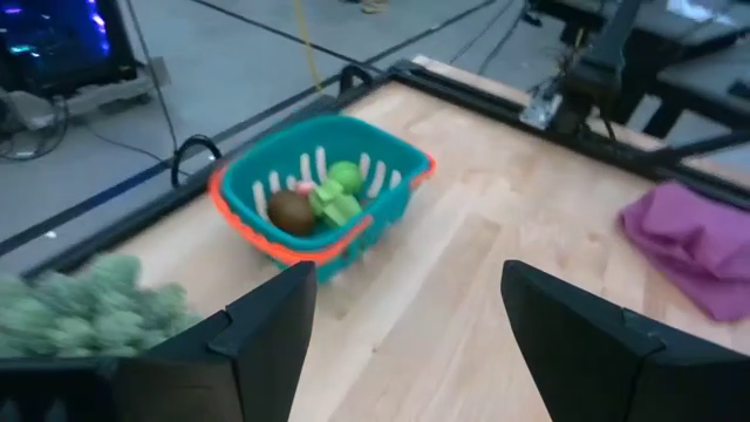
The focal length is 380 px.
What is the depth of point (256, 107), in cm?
209.5
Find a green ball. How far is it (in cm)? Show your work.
Pixel: (345, 174)
Opposite edges: (335, 164), (360, 188)
Span in pixels = sqrt((360 - 335)**2 + (188 - 164)**2) = 35 px
Physical span ~ 4.7 cm
Depth = focal length * physical span / span in pixels = 380 * 4.7 / 35 = 51.0 cm
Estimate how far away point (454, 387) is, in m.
0.356
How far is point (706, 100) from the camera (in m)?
0.794
